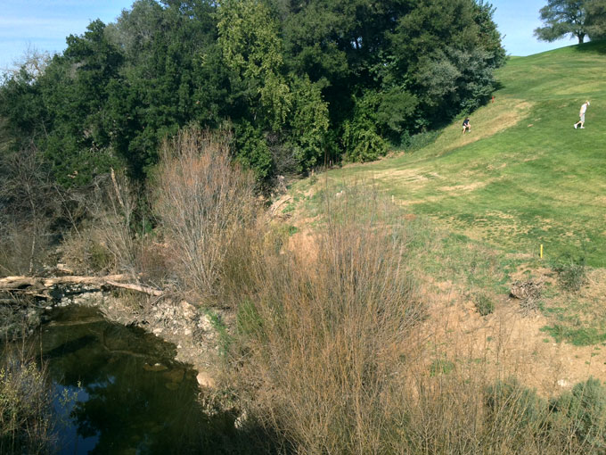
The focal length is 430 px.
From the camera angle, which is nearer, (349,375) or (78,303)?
(349,375)

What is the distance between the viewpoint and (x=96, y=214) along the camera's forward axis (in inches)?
747

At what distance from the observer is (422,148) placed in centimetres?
3297

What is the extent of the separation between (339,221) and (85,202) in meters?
18.6

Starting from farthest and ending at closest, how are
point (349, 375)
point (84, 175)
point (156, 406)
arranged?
point (84, 175), point (156, 406), point (349, 375)

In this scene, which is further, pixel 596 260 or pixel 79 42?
pixel 79 42

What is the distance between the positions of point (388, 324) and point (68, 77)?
27.2 m

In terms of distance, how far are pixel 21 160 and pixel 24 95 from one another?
576cm

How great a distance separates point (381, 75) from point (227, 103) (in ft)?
54.6

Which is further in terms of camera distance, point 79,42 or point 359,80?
point 359,80

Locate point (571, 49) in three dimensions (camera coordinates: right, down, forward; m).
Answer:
(29.08, -19.24, 46.78)

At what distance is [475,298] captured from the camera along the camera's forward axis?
41.7 ft

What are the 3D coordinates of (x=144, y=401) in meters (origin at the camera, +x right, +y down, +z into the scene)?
(-4.78, 5.24, 13.06)

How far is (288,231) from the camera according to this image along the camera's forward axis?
1477 centimetres

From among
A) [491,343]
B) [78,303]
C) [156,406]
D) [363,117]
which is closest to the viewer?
[491,343]

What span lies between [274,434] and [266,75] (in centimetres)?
2420

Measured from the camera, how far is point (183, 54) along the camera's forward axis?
24.4 m

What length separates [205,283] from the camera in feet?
48.9

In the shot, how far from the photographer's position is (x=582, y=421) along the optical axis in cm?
680

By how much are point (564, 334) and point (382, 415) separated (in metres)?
7.01

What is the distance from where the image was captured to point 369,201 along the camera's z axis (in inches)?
503

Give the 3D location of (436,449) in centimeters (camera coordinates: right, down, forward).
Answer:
(168, 279, 544)

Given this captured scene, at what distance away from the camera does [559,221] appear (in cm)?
1599
